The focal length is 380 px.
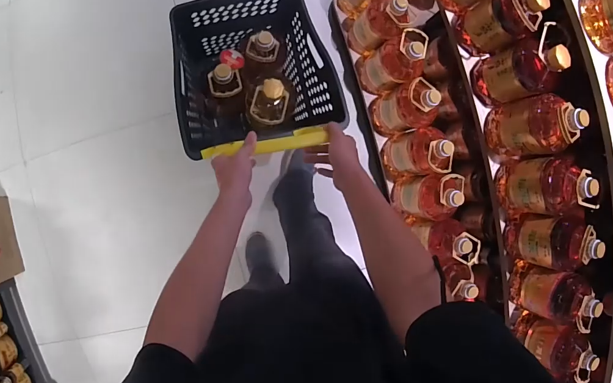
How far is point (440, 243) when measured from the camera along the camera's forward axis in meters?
1.229

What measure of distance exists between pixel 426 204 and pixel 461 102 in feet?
1.273

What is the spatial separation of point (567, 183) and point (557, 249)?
17.8 cm

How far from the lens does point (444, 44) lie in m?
1.190

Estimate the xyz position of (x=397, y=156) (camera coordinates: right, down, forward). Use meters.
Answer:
(0.320, -0.124, 1.307)

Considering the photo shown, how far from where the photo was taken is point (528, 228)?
958 mm

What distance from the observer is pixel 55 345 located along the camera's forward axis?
129.9cm

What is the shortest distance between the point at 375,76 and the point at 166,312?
1130mm

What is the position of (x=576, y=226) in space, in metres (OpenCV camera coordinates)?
(0.749, 0.097, 0.850)

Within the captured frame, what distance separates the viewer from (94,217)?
4.516ft

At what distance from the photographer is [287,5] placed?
1.034 meters

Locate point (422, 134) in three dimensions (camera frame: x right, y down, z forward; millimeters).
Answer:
(391, -190, 1221)

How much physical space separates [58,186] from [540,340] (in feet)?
6.197

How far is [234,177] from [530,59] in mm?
820

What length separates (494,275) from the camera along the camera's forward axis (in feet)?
4.387

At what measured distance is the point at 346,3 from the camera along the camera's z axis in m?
1.354

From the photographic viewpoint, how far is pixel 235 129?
1.405 meters

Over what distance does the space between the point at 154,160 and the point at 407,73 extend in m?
0.986
